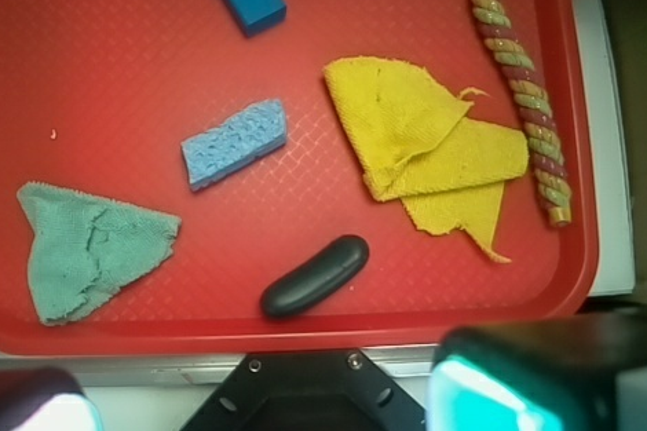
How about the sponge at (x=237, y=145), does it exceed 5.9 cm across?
nope

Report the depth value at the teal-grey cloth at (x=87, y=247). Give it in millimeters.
272 mm

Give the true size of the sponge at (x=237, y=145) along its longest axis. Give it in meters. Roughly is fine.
0.07 m

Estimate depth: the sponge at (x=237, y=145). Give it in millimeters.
267 mm

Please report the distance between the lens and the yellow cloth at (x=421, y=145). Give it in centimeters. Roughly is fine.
27 cm

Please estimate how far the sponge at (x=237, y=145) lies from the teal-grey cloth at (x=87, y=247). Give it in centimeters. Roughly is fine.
11 cm

